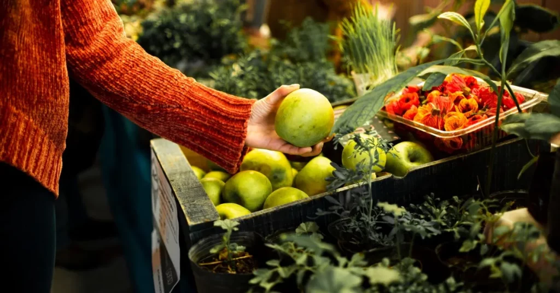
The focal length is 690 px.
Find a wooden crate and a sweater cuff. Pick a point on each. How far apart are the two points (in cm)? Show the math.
Wooden crate: at (383, 186), depth ≈ 92.8 cm
Sweater cuff: at (219, 126), depth ≈ 97.8 cm
Gap in the image plane ≈ 24.1 cm
Depth gap = 97.8 − 92.8 = 5.0 cm
Straight-line distance = √(gap in the image plane² + depth gap²) = √(24.1² + 5.0²) = 24.6 cm
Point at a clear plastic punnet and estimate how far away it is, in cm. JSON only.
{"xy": [465, 134], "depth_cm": 96.7}
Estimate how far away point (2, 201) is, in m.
0.850
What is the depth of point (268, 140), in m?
1.050
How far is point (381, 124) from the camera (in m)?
1.118
